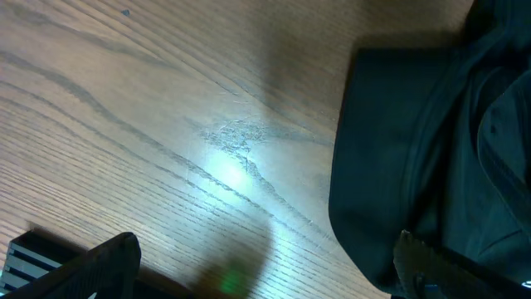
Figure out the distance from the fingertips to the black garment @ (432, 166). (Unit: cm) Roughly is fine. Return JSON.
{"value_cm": 19}
